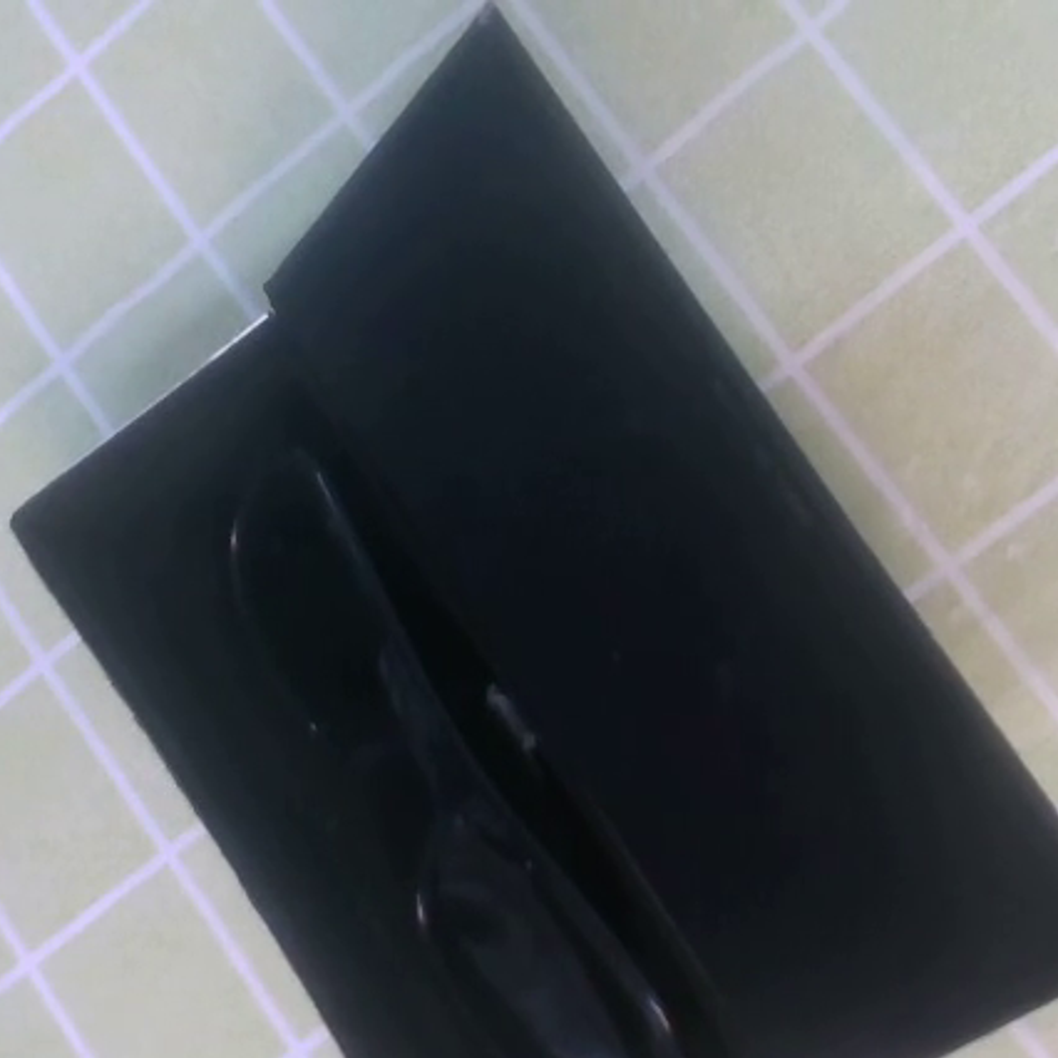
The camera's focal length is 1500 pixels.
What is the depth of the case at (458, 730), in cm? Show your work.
Actual span ≈ 11.9 cm
Edges: (242, 882), (815, 480)
Span in pixels = √((815 − 242)² + (882 − 480)²) = 700 px
Depth = focal length × actual span / span in pixels = 1500 × 11.9 / 700 = 25.5 cm
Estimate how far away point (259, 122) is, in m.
0.30
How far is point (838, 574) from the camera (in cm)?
22.6
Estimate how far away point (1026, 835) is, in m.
0.22
